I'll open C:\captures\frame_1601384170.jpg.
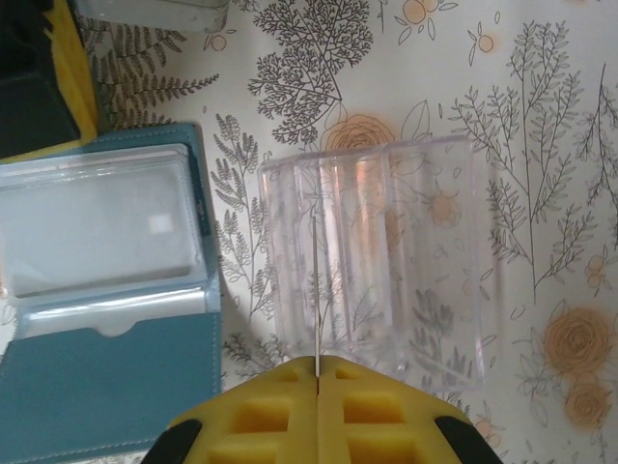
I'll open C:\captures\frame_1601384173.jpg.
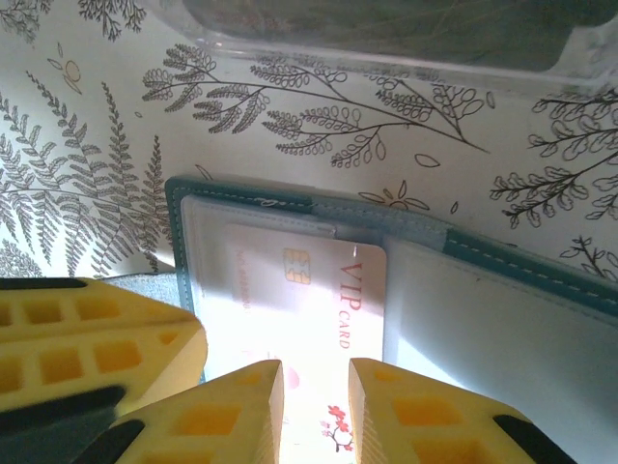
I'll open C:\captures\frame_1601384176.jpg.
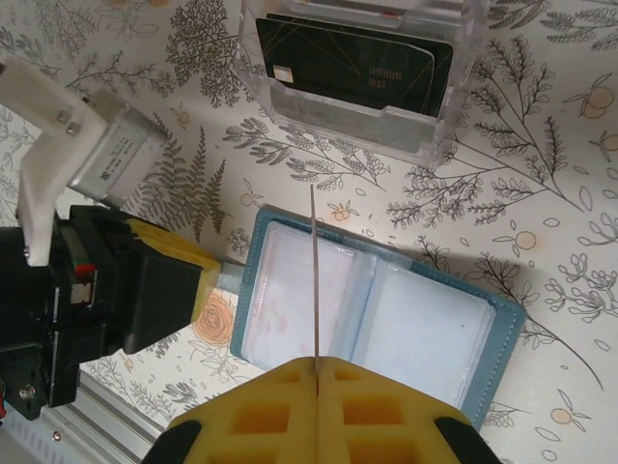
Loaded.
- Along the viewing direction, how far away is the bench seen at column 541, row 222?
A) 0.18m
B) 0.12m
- A
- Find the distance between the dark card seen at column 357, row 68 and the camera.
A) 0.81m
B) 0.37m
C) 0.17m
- C
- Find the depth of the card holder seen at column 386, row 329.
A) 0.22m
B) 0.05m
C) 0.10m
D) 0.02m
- A
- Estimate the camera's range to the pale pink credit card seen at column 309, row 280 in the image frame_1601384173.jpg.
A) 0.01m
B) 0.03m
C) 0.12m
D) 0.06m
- C
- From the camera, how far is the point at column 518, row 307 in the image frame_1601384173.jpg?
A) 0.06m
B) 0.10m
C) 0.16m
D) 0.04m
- B
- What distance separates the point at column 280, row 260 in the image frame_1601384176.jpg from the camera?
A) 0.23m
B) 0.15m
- A
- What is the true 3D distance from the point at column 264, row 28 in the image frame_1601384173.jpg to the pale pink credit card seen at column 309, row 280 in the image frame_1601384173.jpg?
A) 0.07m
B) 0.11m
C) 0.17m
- A
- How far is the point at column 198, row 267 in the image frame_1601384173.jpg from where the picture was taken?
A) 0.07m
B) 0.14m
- B
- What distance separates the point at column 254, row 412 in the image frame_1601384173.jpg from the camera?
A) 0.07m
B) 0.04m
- A
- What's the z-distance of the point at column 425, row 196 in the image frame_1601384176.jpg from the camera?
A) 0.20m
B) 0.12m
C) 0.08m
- A
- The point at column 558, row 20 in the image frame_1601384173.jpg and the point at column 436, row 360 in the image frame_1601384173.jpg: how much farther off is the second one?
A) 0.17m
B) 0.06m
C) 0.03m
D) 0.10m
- C
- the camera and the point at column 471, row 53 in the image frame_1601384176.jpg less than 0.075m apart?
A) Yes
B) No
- B
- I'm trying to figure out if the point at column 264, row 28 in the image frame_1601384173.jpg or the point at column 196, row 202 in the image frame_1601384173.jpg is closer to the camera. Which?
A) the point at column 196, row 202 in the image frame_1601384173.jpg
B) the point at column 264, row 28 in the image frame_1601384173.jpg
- B
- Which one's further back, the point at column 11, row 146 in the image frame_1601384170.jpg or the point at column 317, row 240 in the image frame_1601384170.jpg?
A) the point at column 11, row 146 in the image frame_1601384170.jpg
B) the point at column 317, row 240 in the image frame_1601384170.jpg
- B
